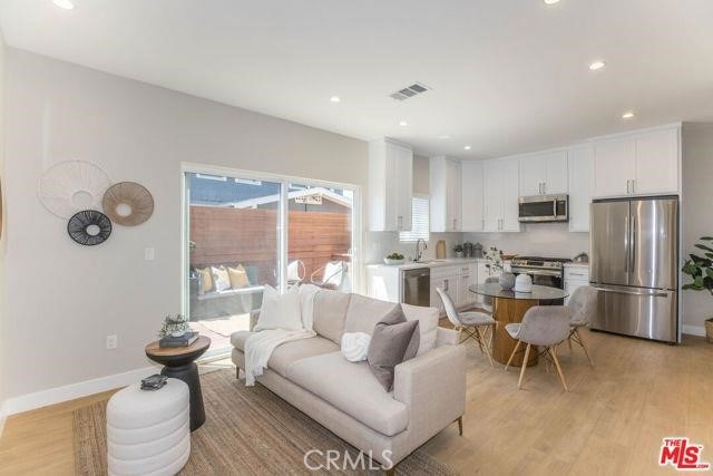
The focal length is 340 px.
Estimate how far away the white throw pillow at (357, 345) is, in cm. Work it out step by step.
Opposite edges: (340, 346), (369, 346)
Physical span: about 21.9 cm
Apparent span = 369 - 340 = 29 px
Depth = focal length * physical span / apparent span = 340 * 21.9 / 29 = 256.8 cm
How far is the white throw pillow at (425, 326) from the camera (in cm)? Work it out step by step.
Opposite edges: (405, 303), (422, 354)
Physical span: about 39.0 cm
Apparent span = sqrt((422 - 405)^2 + (354 - 303)^2) = 54 px
Depth = focal length * physical span / apparent span = 340 * 39.0 / 54 = 245.6 cm
